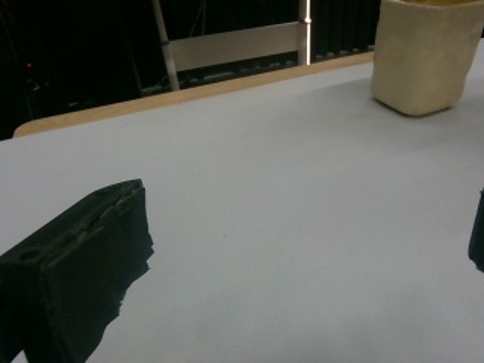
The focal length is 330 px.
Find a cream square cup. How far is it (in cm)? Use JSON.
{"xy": [430, 29], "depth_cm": 30.0}
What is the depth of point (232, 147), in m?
0.319
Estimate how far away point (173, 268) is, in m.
0.204
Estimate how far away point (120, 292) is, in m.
0.075
